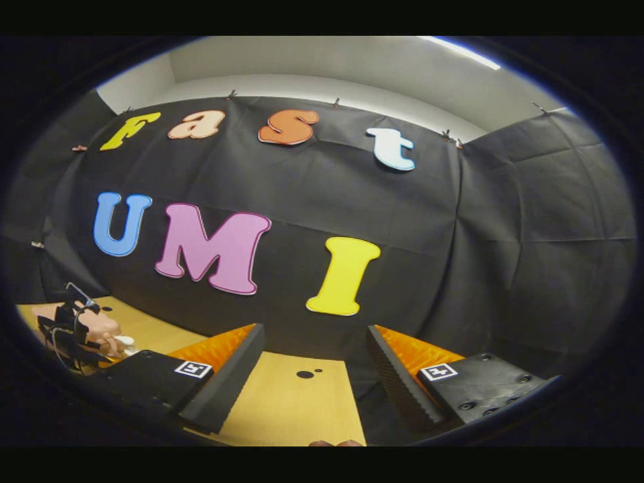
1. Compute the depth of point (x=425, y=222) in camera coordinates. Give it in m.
The depth is 0.619 m.
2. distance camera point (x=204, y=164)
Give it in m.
Estimated at 0.561 m.
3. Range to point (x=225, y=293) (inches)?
It's about 21.7 in away.
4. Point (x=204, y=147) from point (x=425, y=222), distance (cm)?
They're about 84.6 cm apart.
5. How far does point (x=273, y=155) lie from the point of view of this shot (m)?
I'd say 0.591 m.
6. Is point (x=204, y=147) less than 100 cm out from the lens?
yes
